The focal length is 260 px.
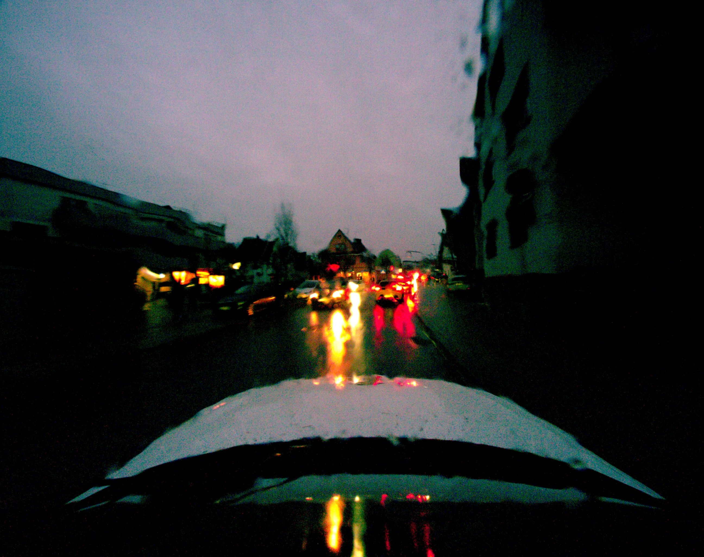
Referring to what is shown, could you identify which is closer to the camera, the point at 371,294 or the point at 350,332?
the point at 350,332

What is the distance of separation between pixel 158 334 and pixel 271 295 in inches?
222

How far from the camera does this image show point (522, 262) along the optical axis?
587cm

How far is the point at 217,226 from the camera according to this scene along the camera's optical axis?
39.3 metres

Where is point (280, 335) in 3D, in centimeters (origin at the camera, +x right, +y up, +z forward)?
(-207, -157, 715)

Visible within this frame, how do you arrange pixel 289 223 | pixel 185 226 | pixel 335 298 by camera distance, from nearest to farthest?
pixel 335 298 < pixel 289 223 < pixel 185 226

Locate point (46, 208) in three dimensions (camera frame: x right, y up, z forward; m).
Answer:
(-23.86, 5.20, 20.26)

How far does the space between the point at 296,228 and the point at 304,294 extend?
190 inches

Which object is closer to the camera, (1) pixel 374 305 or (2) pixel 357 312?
(2) pixel 357 312

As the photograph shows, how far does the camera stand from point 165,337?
7638 mm

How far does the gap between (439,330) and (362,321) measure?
285 cm

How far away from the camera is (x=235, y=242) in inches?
813

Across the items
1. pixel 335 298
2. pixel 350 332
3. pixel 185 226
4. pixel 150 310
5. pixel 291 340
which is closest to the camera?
pixel 291 340

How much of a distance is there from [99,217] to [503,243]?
30.4 m

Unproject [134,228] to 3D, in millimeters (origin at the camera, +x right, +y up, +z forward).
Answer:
(-21545, 4581, 25448)

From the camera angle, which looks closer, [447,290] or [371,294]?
[371,294]

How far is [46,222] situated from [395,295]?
2696 centimetres

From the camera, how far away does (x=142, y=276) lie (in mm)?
11125

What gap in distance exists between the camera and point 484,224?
1239 cm

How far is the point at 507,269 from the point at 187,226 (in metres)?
37.4

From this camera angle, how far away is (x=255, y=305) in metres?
12.1

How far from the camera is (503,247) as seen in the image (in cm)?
895

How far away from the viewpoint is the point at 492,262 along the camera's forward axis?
10.8 m
